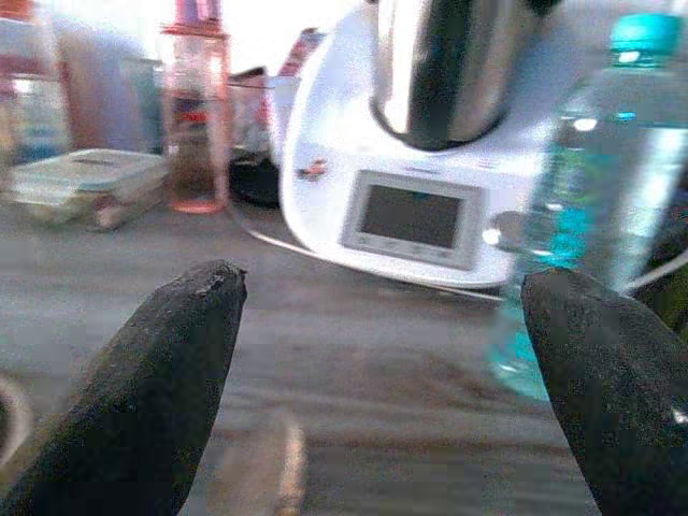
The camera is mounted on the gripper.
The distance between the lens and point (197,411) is 0.075 m.
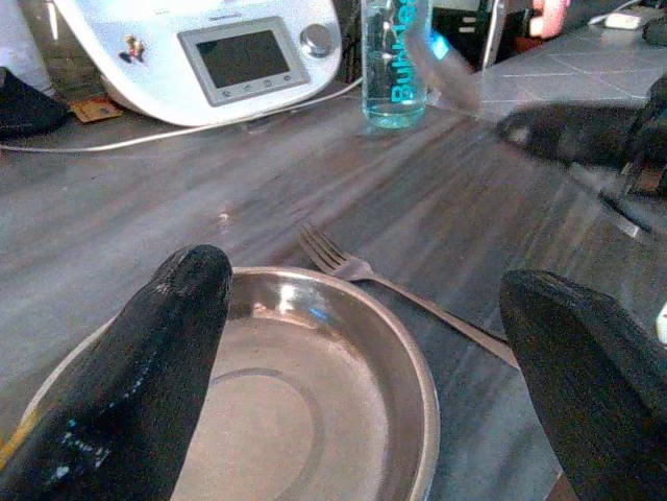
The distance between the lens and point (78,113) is 0.488 m.
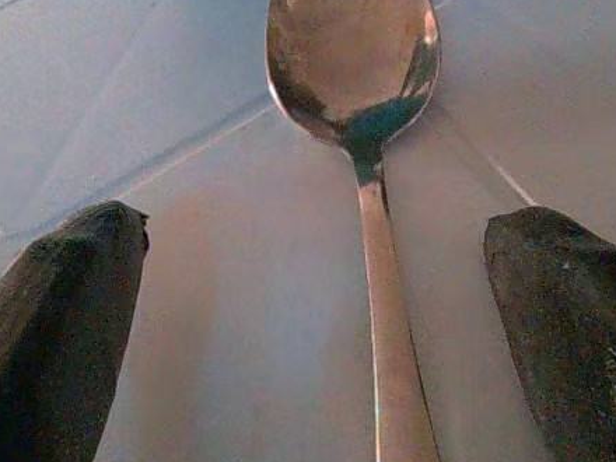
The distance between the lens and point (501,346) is 0.098 m.
